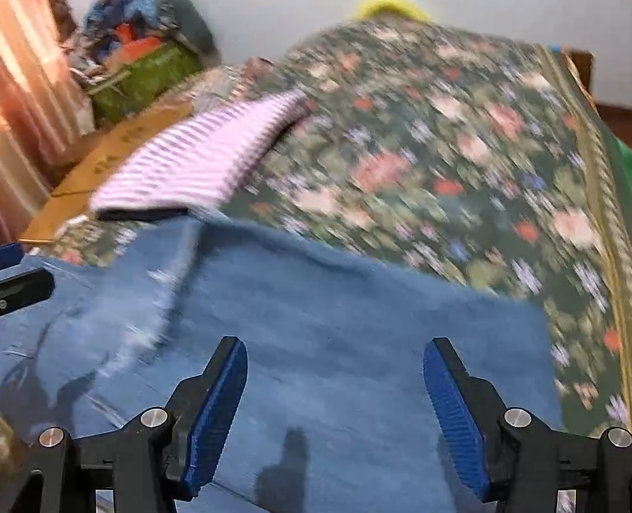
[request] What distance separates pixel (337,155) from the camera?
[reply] 40.8 centimeters
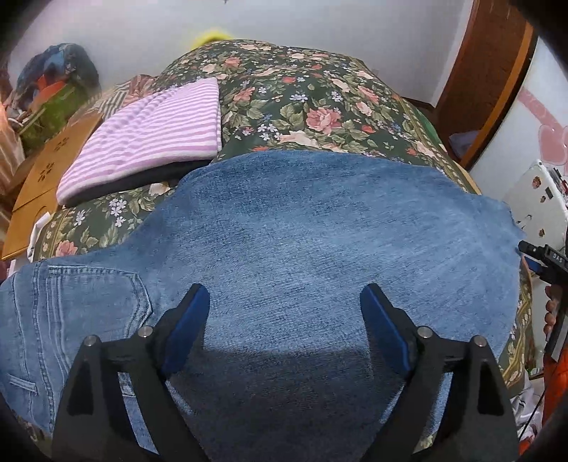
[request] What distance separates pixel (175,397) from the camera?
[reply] 7.7 centimeters
